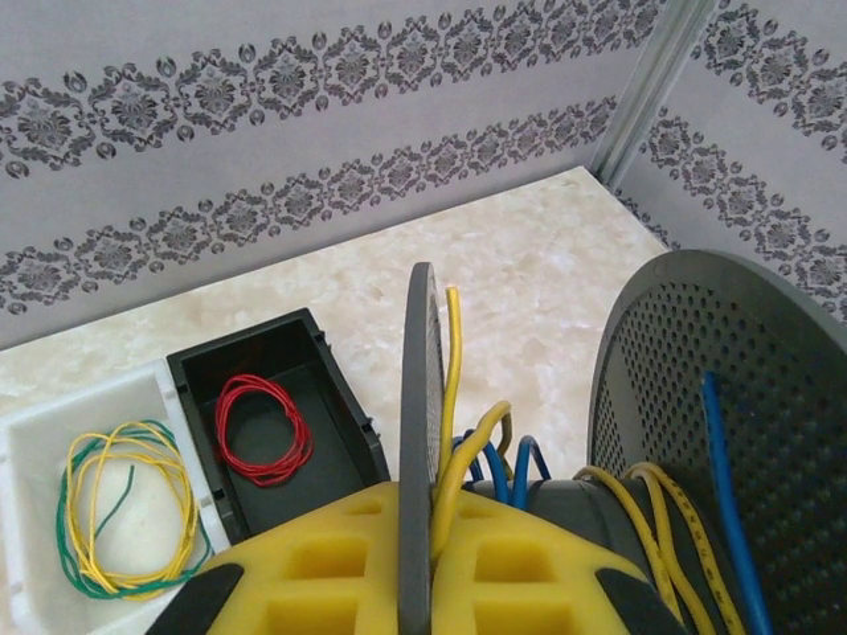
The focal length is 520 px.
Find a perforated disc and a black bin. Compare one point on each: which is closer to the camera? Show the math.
Perforated disc: pixel (721, 423), depth ≈ 11.8 cm
Black bin: pixel (245, 341), depth ≈ 43.2 cm
Comparison: 11.8 < 43.2
Closer to the camera: perforated disc
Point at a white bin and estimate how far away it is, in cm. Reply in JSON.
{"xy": [80, 408], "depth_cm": 39.0}
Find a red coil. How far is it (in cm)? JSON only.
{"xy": [265, 430], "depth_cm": 46.3}
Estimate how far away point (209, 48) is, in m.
0.378
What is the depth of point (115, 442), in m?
0.430
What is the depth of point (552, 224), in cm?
66.1
